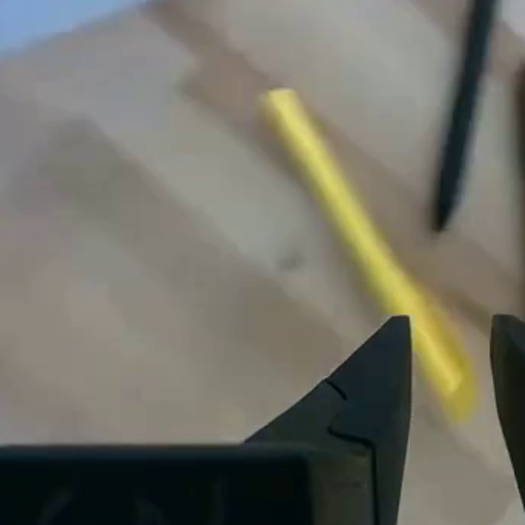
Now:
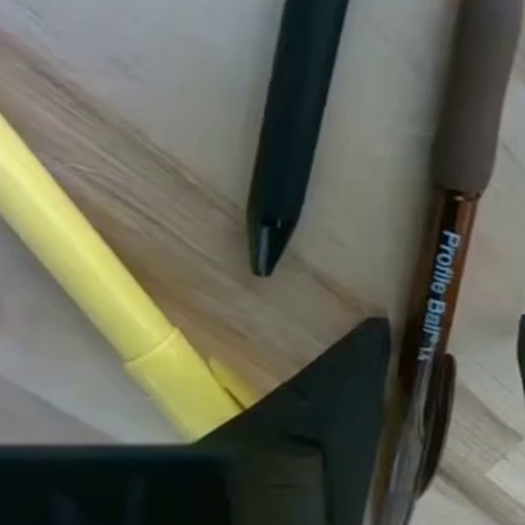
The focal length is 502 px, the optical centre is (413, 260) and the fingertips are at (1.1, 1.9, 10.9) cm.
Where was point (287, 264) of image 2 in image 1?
[452, 231]
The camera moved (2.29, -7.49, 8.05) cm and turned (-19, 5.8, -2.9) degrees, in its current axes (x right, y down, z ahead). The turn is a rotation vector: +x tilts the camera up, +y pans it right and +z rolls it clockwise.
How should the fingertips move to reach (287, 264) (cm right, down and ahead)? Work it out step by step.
In image 1: (452, 231)
Lens distortion: small
With the camera's turn undone = (452, 231) rotated by (19, -5.8, 2.9) degrees = (408, 55)
Disparity in y = 55 - 264 = -209 px
Pixels from centre = 55 - 260 = -205 px
Depth = (focal length * move down - pixels from centre * move ahead) / disparity = (502 * (-7.49) - (-205) * 8.05) / (-209) = (-3759.98 - (-1650.25)) / (-209) = -2109.73 / (-209) = 10.1 cm
Right of the camera = (x - centre x) * depth / focal length = (287 - 413) * 10.1 / 502 = -2.5 cm
Down from the camera = (y - centre y) * depth / focal length = (264 - 260) * 10.1 / 502 = 0.1 cm
From the fingertips = (right, down, depth) - fingertips = (-2.5, 0.1, 10.1) - (1.1, 1.9, 10.9) = (-3.6, -1.8, -0.8) cm
Between the fingers? no
